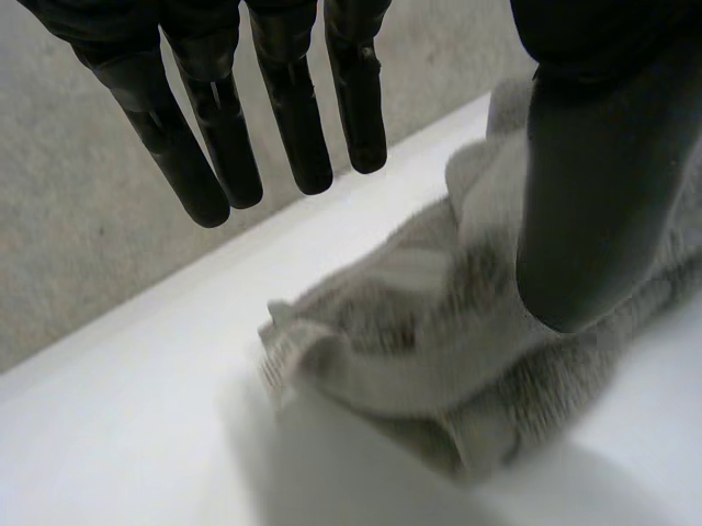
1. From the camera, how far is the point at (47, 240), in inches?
21.9 in, roughly.
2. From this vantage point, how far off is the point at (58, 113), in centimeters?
Maybe 54.0 cm.
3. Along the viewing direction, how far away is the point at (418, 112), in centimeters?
Roughly 78.2 cm.
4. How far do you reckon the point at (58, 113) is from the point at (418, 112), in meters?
approx 0.555 m
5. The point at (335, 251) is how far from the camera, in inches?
The camera is 15.3 in from the point at (335, 251).
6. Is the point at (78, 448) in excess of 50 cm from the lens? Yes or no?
No
